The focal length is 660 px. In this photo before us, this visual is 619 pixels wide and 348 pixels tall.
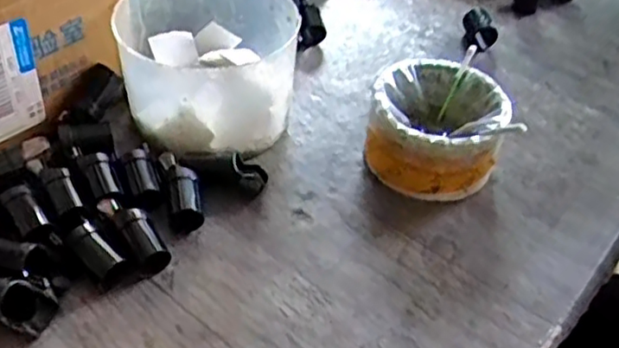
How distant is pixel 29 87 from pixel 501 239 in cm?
30.2

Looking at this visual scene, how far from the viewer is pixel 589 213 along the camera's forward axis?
1.354ft

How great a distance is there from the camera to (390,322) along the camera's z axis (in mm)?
355

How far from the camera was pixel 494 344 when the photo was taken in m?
0.35

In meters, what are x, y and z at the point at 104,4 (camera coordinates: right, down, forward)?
(-0.128, -0.105, 0.409)

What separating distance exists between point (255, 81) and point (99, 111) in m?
0.10

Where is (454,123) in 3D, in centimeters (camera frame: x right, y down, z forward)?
(9.6, -3.4, 43.6)

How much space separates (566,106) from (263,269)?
27.0cm

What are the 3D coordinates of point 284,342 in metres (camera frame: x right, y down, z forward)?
(-0.013, 0.088, 0.342)

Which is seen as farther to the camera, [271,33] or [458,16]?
[458,16]

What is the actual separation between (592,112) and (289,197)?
0.795 feet

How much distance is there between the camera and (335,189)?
1.380 ft

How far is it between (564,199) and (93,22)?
12.57 inches

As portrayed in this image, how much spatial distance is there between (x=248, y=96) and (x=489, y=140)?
150mm

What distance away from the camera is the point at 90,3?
401mm

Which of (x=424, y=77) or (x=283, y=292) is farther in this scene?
(x=424, y=77)

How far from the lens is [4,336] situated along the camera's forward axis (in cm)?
33.3

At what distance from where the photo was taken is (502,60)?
1.725 feet

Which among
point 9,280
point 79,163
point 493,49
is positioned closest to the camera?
point 9,280

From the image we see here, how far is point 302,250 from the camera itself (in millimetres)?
382

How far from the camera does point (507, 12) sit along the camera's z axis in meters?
0.57

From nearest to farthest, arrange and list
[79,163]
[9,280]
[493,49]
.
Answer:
[9,280], [79,163], [493,49]

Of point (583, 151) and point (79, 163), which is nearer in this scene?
point (79, 163)
